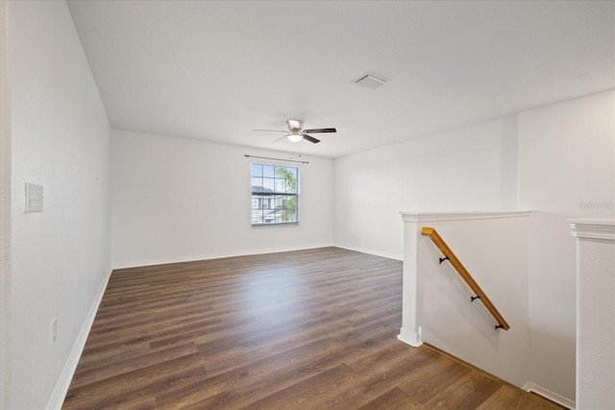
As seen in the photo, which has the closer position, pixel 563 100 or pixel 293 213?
pixel 563 100

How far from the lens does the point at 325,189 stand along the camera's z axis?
746cm

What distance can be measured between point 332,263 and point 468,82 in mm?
3754

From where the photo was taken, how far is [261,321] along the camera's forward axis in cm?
270

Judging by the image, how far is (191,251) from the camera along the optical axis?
5465 millimetres

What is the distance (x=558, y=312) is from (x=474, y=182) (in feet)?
7.03

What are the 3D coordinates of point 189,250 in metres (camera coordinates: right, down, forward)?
(-2.47, 0.95, 5.45)

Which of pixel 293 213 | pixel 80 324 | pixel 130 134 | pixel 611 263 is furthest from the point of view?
pixel 293 213

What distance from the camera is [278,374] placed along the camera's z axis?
1.86 m

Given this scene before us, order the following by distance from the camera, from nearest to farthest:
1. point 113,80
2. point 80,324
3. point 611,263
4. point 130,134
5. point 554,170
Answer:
point 611,263 < point 80,324 < point 113,80 < point 554,170 < point 130,134

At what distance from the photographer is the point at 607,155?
10.2 ft

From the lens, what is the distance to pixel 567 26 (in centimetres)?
202

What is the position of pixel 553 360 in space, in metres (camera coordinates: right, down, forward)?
(3.29, 2.08, 3.47)

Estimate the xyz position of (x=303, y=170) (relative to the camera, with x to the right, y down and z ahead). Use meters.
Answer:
(-0.12, -0.94, 7.01)

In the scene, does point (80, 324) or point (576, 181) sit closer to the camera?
point (80, 324)

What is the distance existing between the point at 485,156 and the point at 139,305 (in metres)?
5.52

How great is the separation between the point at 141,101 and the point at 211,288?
108 inches

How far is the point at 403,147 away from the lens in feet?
18.5

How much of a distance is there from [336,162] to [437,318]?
5.49 meters

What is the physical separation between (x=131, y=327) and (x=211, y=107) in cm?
285

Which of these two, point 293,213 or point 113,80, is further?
point 293,213

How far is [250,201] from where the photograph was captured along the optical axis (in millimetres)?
6168

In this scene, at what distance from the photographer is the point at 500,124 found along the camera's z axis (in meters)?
4.15
